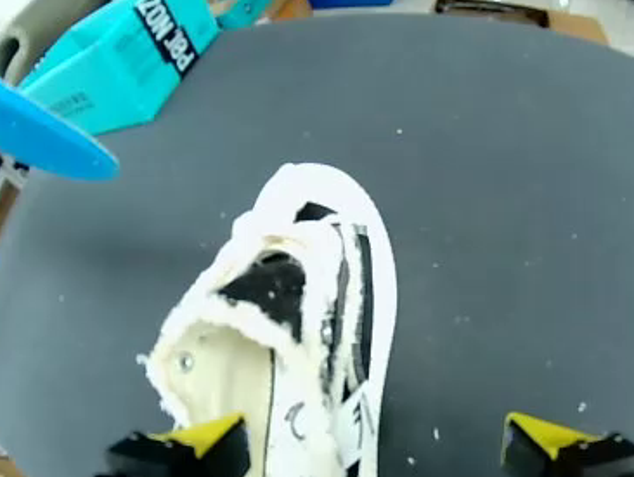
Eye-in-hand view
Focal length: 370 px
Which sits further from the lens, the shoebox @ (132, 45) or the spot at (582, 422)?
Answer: shoebox @ (132, 45)
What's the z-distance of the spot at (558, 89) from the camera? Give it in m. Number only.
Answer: 0.295
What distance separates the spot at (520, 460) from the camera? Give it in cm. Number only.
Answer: 7.4
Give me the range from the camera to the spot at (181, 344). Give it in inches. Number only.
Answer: 6.1
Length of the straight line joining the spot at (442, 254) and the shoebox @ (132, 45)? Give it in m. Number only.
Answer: 0.441
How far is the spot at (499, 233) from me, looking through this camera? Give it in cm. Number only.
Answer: 23.9
